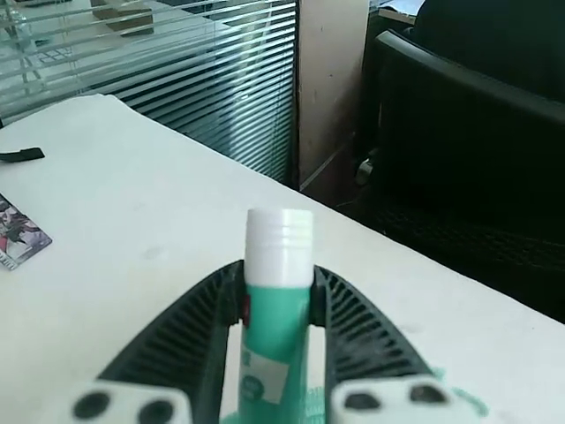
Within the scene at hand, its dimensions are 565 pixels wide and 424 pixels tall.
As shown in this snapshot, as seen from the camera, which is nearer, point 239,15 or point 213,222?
point 213,222

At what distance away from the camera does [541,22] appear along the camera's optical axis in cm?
54.0

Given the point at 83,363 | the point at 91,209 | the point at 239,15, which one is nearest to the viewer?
the point at 83,363

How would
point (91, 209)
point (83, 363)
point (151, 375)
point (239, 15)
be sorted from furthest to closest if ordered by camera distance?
1. point (239, 15)
2. point (91, 209)
3. point (83, 363)
4. point (151, 375)

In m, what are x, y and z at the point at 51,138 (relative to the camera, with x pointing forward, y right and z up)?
(0.598, -0.359, 0.111)

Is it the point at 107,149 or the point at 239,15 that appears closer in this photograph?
the point at 107,149

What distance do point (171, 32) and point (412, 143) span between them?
58.8 cm

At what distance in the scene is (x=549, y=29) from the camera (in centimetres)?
53.6

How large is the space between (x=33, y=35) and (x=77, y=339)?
0.547 metres

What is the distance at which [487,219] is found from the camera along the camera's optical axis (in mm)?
620

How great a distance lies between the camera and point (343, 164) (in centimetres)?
171.1

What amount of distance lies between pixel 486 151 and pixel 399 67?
0.536 ft

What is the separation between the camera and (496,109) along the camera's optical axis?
0.482 metres

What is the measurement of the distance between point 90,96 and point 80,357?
1.706ft

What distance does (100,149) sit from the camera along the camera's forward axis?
587 mm

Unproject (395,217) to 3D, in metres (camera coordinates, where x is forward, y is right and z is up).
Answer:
(0.743, 0.195, -0.010)

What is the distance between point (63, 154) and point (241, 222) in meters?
0.292

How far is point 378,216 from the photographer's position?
0.775 m

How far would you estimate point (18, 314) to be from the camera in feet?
1.220

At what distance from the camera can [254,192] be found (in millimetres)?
543

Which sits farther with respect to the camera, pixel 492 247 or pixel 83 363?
pixel 492 247

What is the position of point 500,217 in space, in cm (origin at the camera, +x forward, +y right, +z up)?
(60.4, 31.5, -0.8)

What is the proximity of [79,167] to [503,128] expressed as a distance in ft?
1.834
